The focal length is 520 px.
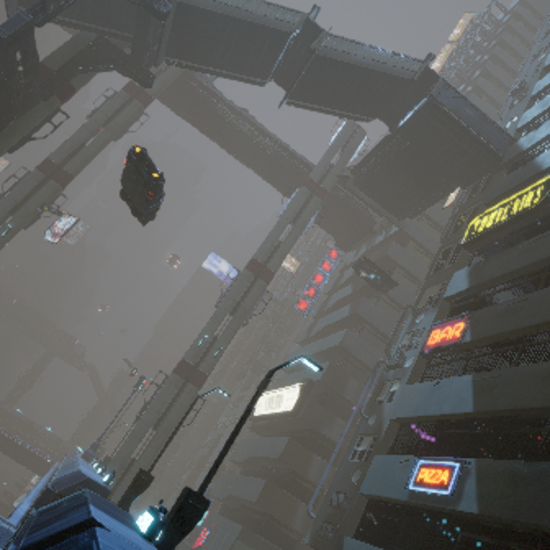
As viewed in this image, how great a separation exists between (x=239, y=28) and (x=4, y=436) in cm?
5440

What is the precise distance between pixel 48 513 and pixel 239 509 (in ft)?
108

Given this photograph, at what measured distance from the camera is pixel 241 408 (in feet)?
219

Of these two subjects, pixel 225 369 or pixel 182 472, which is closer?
pixel 182 472

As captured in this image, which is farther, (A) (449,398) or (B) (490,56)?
(B) (490,56)

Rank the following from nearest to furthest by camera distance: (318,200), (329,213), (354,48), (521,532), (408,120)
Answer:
(521,532) → (354,48) → (408,120) → (318,200) → (329,213)

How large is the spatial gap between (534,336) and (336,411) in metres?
23.6

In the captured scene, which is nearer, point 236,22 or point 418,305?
point 236,22

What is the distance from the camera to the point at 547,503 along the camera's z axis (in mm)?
11769

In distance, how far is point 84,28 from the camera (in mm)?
27988

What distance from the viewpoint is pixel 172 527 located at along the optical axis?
11.2 m

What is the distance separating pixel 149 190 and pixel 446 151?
19.2 metres

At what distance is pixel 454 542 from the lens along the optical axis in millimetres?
14216

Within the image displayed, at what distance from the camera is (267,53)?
91.3 feet

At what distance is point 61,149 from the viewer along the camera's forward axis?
3733cm

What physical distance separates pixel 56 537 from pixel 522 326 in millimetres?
14395

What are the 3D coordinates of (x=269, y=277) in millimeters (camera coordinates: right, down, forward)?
(-236, 61, 39755)

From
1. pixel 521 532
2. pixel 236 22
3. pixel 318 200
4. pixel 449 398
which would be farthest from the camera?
pixel 318 200

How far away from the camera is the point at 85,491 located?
11321mm

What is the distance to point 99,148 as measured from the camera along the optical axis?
38.2m

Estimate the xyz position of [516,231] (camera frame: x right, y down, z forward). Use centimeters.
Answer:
(1038, -189, 2149)

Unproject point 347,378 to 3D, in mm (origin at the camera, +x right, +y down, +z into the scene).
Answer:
(5535, 7507, 38678)

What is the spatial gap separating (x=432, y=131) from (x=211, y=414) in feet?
193
